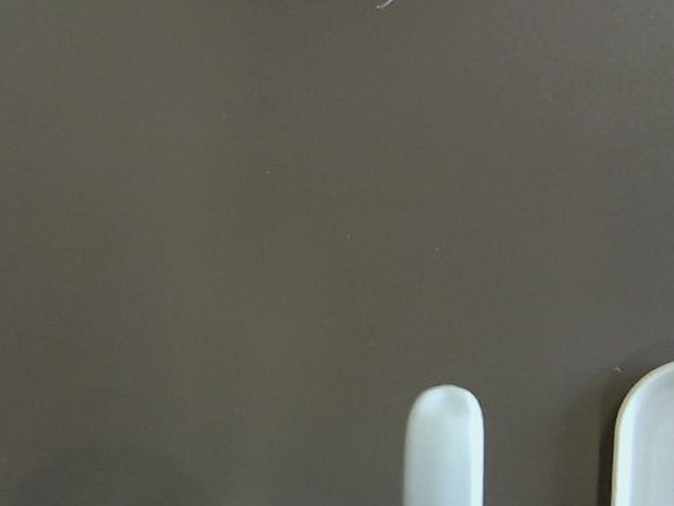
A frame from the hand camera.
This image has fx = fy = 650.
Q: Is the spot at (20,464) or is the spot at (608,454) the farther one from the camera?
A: the spot at (20,464)
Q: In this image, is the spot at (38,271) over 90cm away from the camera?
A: no
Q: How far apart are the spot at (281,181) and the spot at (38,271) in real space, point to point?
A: about 14.2cm
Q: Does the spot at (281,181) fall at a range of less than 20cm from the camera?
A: no
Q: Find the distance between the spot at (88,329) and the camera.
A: about 34.9cm
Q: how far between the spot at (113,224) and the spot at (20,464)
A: about 13.6cm
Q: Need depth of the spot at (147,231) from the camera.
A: about 34.6cm
